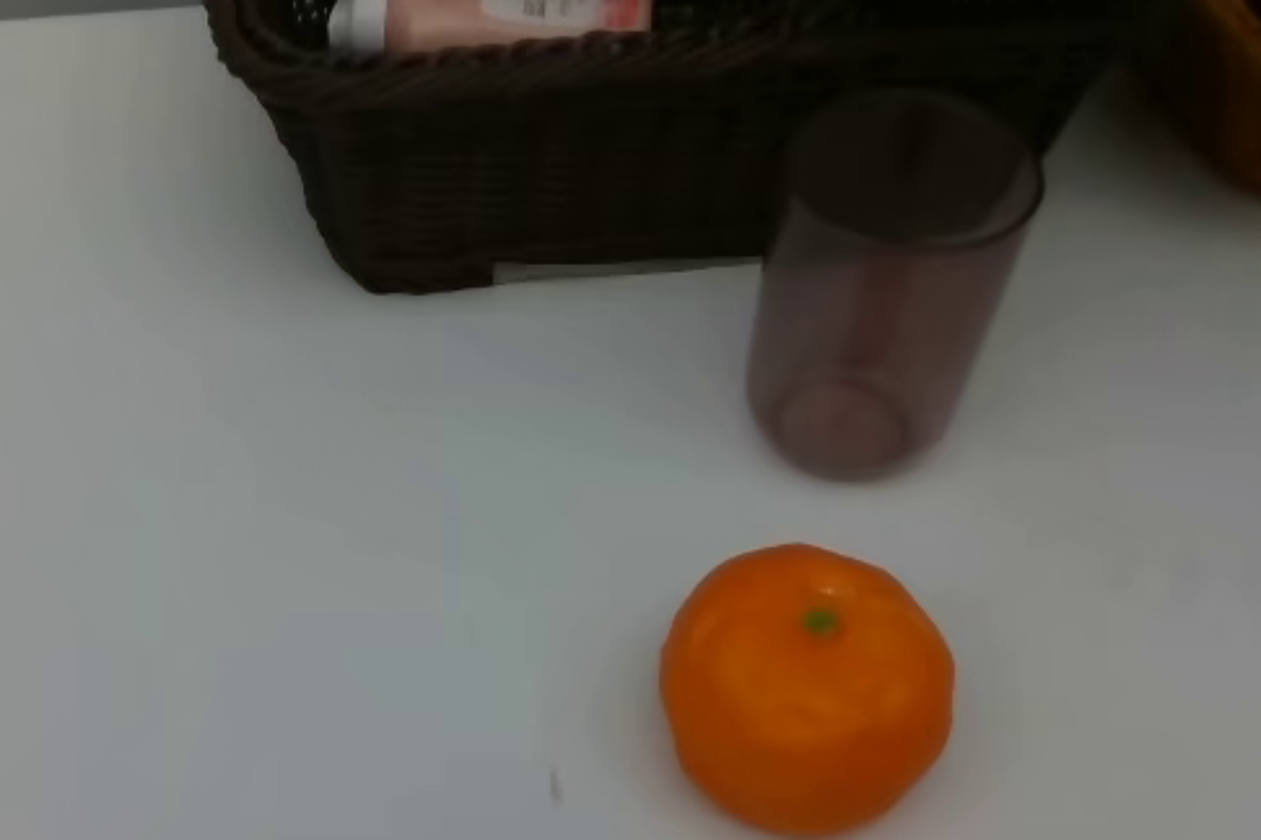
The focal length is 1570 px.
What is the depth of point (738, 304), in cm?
54.5
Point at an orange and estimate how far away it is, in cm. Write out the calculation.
Position in the image: (808, 688)
Edges: (698, 585), (904, 790)
Span in pixels = √((904 − 698)² + (790 − 585)²) = 291 px
Real span ≈ 7.4 cm
Distance = focal length × real span / span in pixels = 1570 × 7.4 / 291 = 39.9 cm
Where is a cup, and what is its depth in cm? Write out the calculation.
Position in the image: (886, 281)
Edges: (806, 473), (944, 95)
Span in pixels = √((944 − 806)² + (473 − 95)²) = 402 px
Real span ≈ 11.6 cm
Distance = focal length × real span / span in pixels = 1570 × 11.6 / 402 = 45.3 cm
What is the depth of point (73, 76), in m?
0.623
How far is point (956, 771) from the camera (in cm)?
43.7
